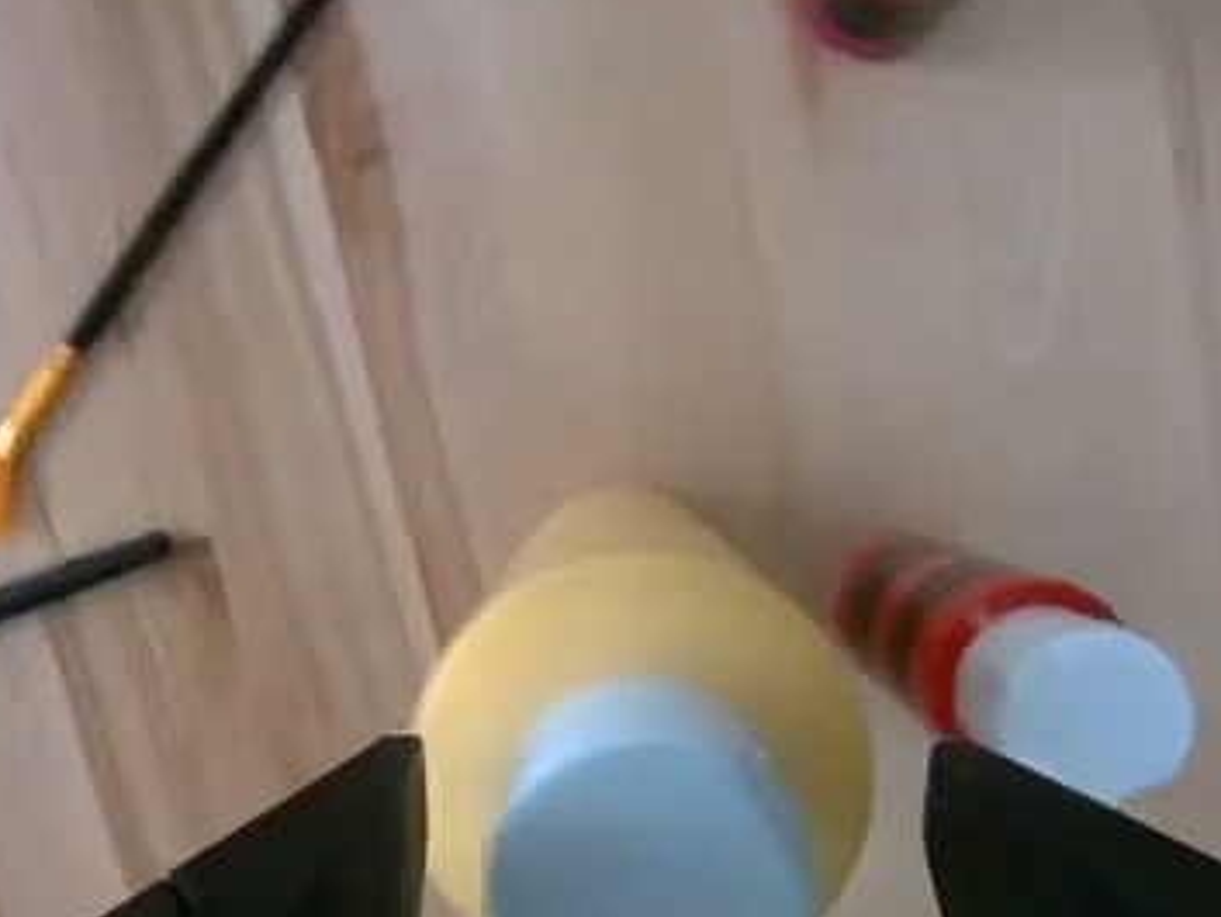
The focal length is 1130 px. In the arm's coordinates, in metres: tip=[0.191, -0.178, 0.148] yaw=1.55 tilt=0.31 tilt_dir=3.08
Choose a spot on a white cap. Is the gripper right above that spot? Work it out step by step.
White cap: at (648, 863)
Going straight down, the gripper lands at: (675, 813)
Offset right in the picture ≈ -0.004 m
Offset up in the picture ≈ -0.001 m
Picture right, in the arm's axes = (cos(yaw), sin(yaw)) = (cos(1.55), sin(1.55)) = (0.021, 1.000)
Picture up, in the arm's axes = (-sin(yaw), cos(yaw)) = (-1.000, 0.021)
Move = offset right × picture right + offset up × picture up = -0.004 × (0.021, 1.000) + (-0.001) × (-1.000, 0.021) = (0.001, -0.004) m
New position = tip + move = (0.191, -0.178) + (0.001, -0.004) = (0.192, -0.182) m
Distance to move = √(0.001² + (-0.004)²) = 0.004 m
Lined up (within 0.02 m)? 0.004 < 0.02, so yes
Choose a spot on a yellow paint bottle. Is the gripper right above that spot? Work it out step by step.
Yellow paint bottle: at (634, 676)
Going straight down, the gripper lands at: (675, 813)
Offset right in the picture ≈ -0.004 m
Offset up in the picture ≈ 0.013 m
Picture right, in the arm's axes = (cos(yaw), sin(yaw)) = (cos(1.55), sin(1.55)) = (0.021, 1.000)
Picture up, in the arm's axes = (-sin(yaw), cos(yaw)) = (-1.000, 0.021)
Move = offset right × picture right + offset up × picture up = -0.004 × (0.021, 1.000) + 0.013 × (-1.000, 0.021) = (-0.013, -0.004) m
New position = tip + move = (0.191, -0.178) + (-0.013, -0.004) = (0.178, -0.182) m
Distance to move = √((-0.013)² + (-0.004)²) = 0.014 m
Lined up (within 0.02 m)? 0.014 < 0.02, so yes
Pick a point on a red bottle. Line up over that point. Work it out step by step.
Red bottle: at (1001, 659)
Going straight down, the gripper lands at: (675, 813)
Offset right in the picture ≈ 0.053 m
Offset up in the picture ≈ 0.011 m
Picture right, in the arm's axes = (cos(yaw), sin(yaw)) = (cos(1.55), sin(1.55)) = (0.021, 1.000)
Picture up, in the arm's axes = (-sin(yaw), cos(yaw)) = (-1.000, 0.021)
Move = offset right × picture right + offset up × picture up = 0.053 × (0.021, 1.000) + 0.011 × (-1.000, 0.021) = (-0.010, 0.053) m
New position = tip + move = (0.191, -0.178) + (-0.010, 0.053) = (0.181, -0.125) m
Distance to move = √((-0.010)² + 0.053²) = 0.054 m
Already lined up (within 0.02 m)? 0.054 ≥ 0.02, so no
